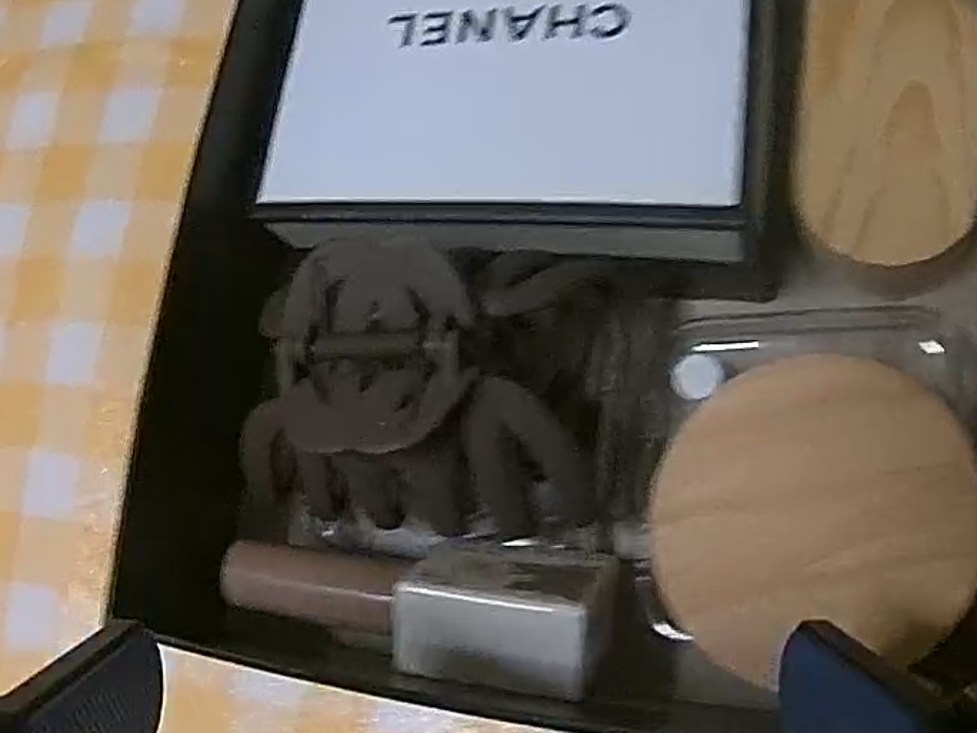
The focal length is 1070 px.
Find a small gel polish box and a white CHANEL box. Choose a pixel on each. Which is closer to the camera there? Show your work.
Small gel polish box: at (503, 619), depth ≈ 20.2 cm
White CHANEL box: at (517, 62), depth ≈ 22.6 cm
Comparison: 20.2 < 22.6
Closer to the camera: small gel polish box
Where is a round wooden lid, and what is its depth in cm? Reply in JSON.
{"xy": [824, 490], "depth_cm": 19.7}
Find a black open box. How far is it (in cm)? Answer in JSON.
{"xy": [189, 333], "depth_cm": 22.9}
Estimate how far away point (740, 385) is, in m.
0.208
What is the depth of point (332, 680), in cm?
20.3
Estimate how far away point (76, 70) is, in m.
0.327
